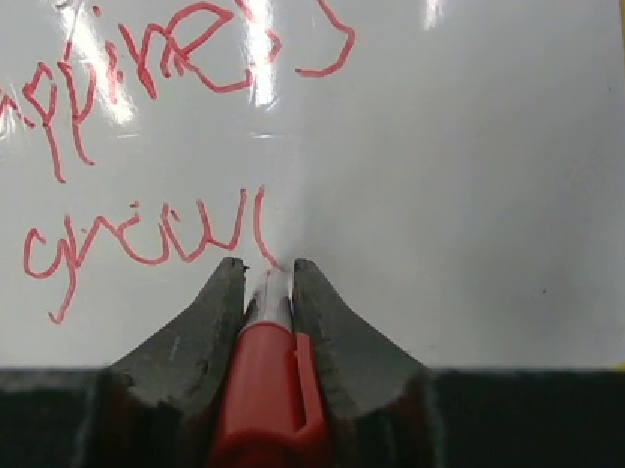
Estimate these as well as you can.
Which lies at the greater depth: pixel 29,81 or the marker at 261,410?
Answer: pixel 29,81
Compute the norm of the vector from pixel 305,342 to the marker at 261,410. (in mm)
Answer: approx. 27 millimeters
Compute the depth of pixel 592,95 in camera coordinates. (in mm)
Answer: approx. 184 millimeters
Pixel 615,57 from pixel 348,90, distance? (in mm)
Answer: approx. 80 millimeters
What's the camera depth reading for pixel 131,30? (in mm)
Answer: approx. 184 millimeters
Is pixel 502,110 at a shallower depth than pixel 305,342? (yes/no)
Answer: no
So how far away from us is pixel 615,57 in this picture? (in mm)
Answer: approx. 178 millimeters
